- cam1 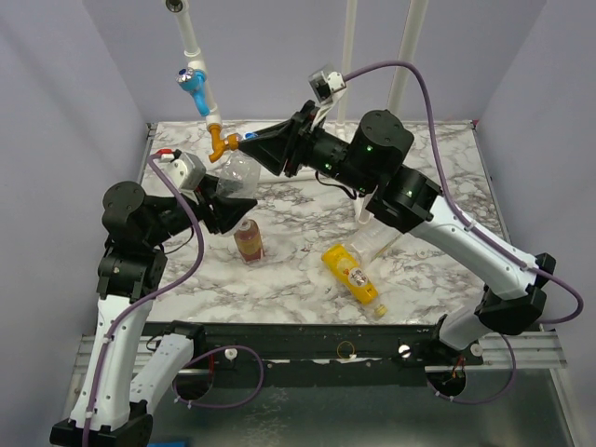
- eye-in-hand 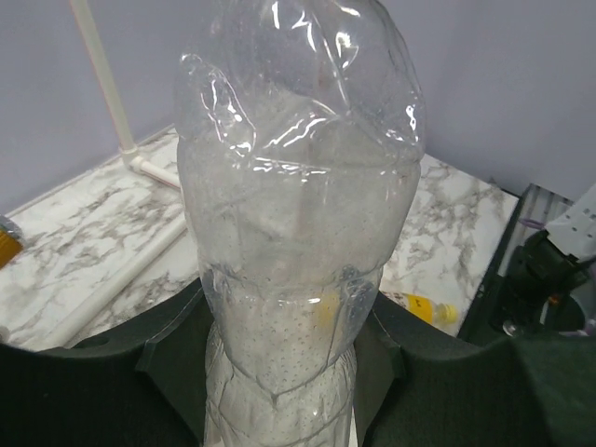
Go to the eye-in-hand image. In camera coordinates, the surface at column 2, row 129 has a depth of fifty-six centimetres.
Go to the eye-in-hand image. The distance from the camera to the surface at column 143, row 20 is sixty-five centimetres.
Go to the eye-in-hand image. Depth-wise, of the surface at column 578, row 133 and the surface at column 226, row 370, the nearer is the surface at column 226, row 370.
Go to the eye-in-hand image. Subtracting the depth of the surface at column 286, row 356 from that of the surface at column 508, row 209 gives sixty-six centimetres.
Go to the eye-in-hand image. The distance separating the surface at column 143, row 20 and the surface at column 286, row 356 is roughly seventy-five centimetres.
